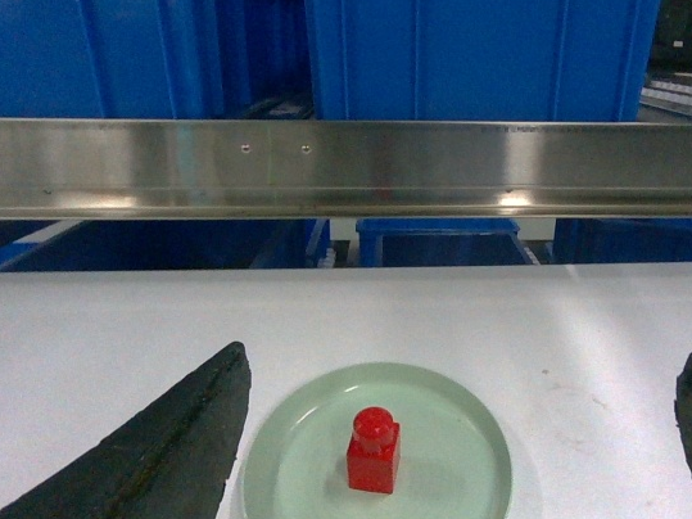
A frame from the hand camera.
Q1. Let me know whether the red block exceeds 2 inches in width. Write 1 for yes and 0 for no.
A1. 0

